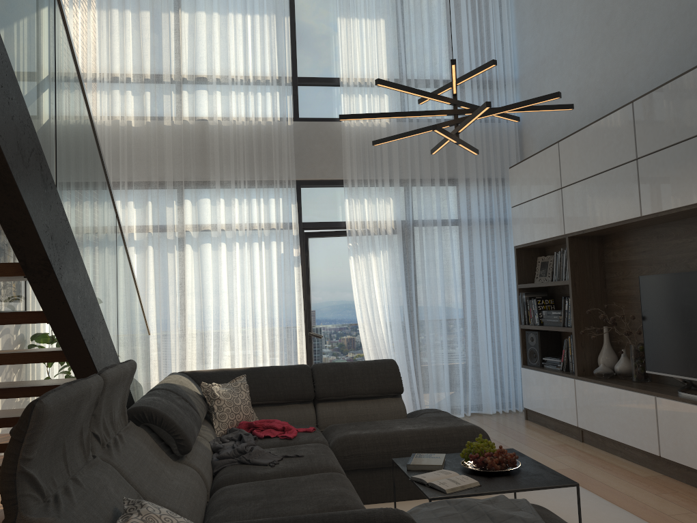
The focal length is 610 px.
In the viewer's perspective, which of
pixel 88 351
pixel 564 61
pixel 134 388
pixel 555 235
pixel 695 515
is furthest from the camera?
pixel 564 61

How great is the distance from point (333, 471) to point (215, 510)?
67cm

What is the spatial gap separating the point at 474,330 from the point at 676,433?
8.80 feet

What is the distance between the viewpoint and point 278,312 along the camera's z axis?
5.92 metres

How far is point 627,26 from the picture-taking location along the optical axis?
184 inches

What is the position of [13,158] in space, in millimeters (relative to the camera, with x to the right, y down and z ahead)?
(-981, -303, 1775)

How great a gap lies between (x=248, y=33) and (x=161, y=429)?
14.9 feet

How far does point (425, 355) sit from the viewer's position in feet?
20.2

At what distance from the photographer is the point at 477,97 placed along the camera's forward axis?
6.44 meters

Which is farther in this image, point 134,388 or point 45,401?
point 134,388

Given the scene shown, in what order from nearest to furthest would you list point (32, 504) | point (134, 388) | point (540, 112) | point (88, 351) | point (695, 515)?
point (32, 504), point (88, 351), point (695, 515), point (134, 388), point (540, 112)

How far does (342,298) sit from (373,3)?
310 centimetres

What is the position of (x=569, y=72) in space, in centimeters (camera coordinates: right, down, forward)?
(201, -173, 553)

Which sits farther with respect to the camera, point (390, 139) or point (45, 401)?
point (390, 139)

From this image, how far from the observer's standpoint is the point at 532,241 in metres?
5.60

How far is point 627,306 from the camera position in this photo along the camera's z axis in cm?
475

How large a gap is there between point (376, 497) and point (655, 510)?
1531 mm

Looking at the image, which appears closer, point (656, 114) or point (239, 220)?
point (656, 114)

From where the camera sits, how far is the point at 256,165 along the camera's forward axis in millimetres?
5975

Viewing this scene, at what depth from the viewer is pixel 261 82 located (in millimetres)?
6079

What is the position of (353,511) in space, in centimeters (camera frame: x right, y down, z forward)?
(1, 65, 157)

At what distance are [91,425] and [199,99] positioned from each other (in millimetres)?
4568

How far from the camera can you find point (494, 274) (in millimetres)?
6419
